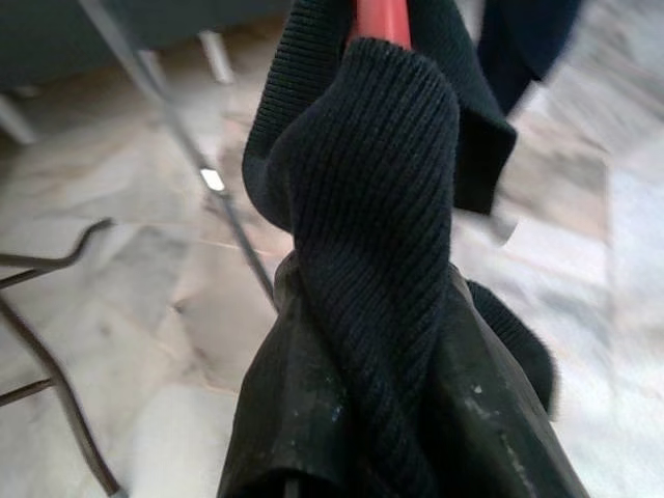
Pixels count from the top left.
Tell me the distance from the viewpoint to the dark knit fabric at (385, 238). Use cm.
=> 6
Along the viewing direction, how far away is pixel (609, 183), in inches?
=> 38
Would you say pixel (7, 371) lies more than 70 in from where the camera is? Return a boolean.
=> False
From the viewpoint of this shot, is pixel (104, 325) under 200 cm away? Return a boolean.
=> True
